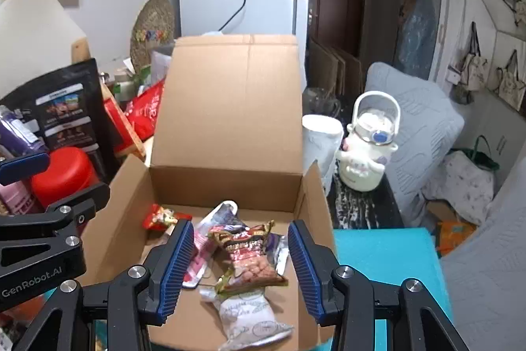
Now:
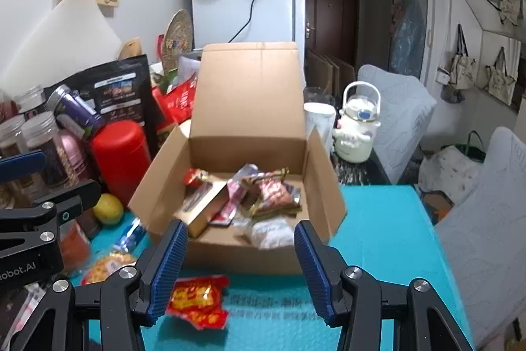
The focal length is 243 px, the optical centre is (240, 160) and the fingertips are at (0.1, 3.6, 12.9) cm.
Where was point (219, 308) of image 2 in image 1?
out of view
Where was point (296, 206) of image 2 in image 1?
[280, 281]
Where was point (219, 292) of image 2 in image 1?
out of view
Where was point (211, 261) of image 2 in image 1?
[166, 345]
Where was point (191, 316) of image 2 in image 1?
out of view
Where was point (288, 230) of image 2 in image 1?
[266, 311]
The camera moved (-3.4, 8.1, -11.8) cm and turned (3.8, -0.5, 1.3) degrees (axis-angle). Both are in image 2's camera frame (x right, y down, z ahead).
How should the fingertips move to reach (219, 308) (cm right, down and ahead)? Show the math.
In image 1: out of view, so can't triangulate
Depth ~ 26.3 cm
Right of the camera ~ -2.6 cm
Down from the camera ~ 18.5 cm
From the fingertips = (right, down, depth) - fingertips = (-2.6, 18.5, 26.3) - (0.1, 3.6, 12.9) = (-2.7, 14.9, 13.4) cm
Between the fingers? no
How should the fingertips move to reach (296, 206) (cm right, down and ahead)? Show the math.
In image 1: (280, 281)
Lens distortion: too large to triangulate
Depth ~ 35.4 cm
Right of the camera ~ 8.5 cm
Down from the camera ~ 6.9 cm
From the fingertips = (right, down, depth) - fingertips = (8.5, 6.9, 35.4) - (0.1, 3.6, 12.9) = (8.4, 3.3, 22.5) cm
Between the fingers? no
